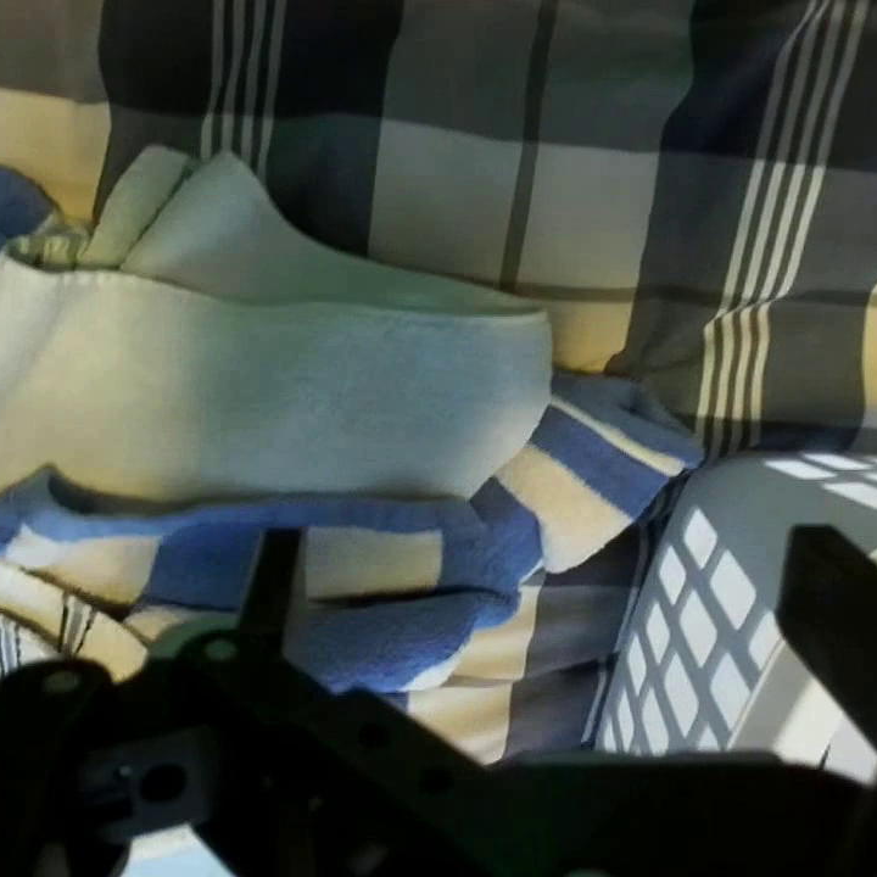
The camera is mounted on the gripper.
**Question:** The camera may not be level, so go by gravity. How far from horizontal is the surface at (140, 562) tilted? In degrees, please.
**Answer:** 13°

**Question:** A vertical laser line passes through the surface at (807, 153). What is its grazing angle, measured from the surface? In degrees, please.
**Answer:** 90°

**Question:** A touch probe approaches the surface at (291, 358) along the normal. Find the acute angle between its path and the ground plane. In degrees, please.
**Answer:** 61°

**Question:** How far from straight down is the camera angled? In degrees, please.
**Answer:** 22°

